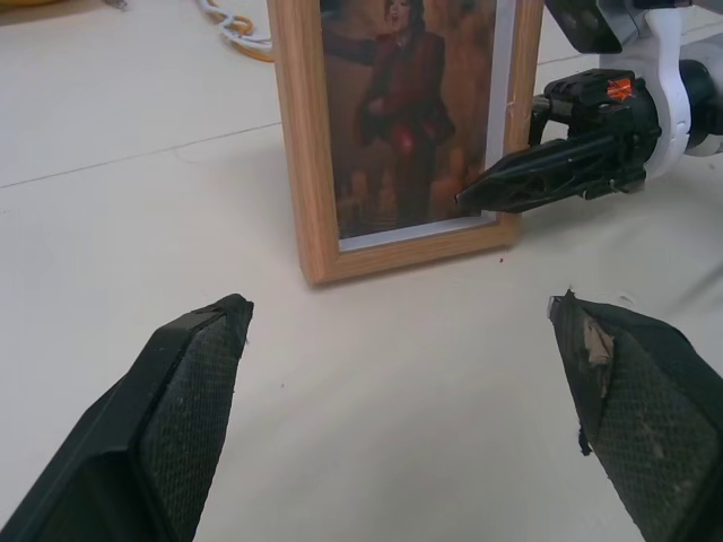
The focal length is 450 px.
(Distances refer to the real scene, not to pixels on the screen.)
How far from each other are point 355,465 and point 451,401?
0.048 m

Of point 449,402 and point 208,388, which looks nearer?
point 208,388

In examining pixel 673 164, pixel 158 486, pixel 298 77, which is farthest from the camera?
pixel 673 164

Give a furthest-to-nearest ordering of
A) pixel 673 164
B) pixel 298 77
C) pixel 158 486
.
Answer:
pixel 673 164, pixel 298 77, pixel 158 486

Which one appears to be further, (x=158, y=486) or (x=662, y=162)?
(x=662, y=162)

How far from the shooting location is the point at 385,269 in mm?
232

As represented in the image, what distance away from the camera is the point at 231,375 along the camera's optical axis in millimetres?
94

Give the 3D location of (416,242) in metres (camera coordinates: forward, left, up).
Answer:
(0.227, -0.028, 0.016)

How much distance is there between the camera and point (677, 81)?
20.6cm

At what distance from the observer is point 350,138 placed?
0.654 ft

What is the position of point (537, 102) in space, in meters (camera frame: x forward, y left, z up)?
(0.244, -0.097, 0.094)

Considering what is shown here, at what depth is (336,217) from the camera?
0.211 meters

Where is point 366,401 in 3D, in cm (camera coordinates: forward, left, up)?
(18.2, -0.2, -5.3)

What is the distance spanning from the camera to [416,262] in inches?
9.14

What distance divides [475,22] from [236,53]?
250 millimetres

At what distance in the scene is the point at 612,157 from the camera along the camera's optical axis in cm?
21.7

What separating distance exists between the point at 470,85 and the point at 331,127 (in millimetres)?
69

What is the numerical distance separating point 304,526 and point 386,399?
0.059 meters

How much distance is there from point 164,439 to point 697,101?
271 mm

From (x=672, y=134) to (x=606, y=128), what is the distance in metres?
0.031

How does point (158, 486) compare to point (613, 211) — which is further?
point (613, 211)

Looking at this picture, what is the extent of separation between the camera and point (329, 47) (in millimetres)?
179

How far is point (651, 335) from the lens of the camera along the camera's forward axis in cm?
7.2
